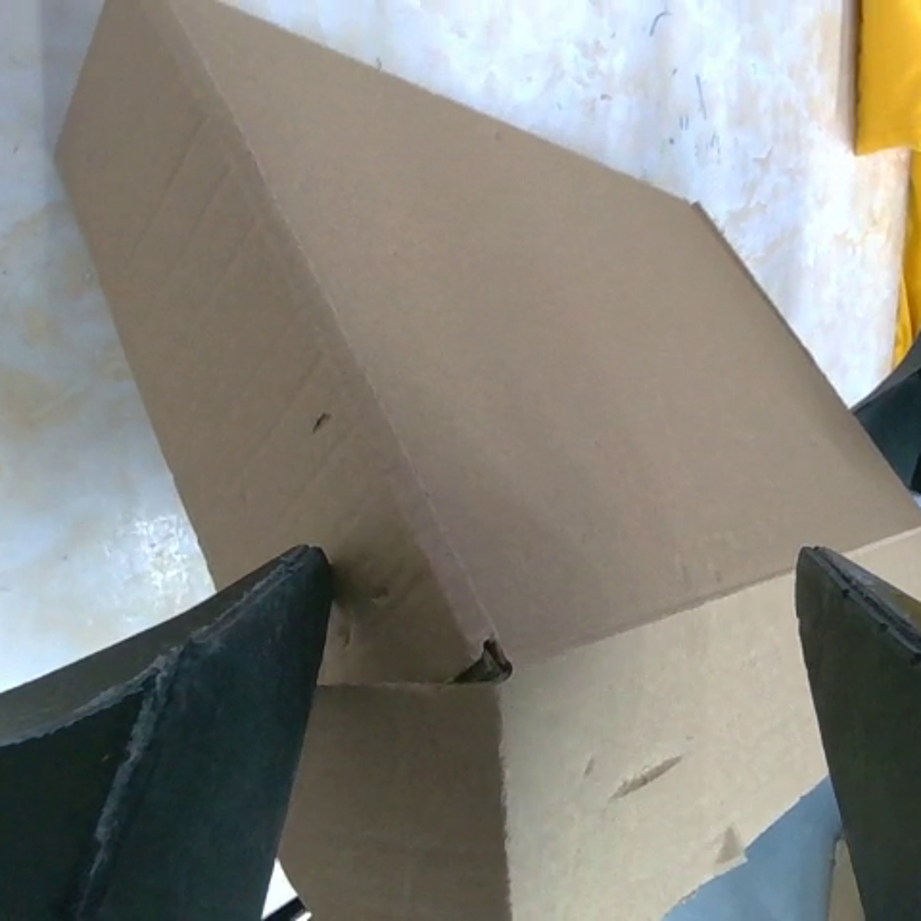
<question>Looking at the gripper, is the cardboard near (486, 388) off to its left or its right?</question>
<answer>left</answer>
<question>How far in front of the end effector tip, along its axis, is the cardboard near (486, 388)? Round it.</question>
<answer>4 centimeters</answer>
